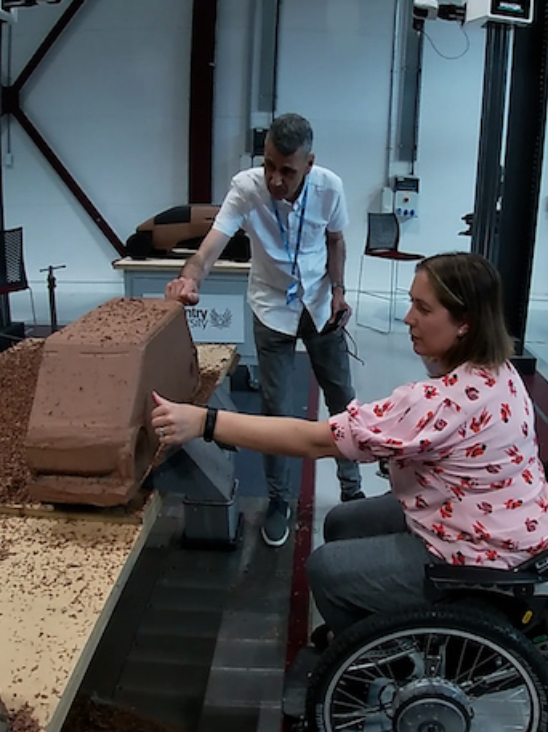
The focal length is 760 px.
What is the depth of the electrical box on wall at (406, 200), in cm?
690.8
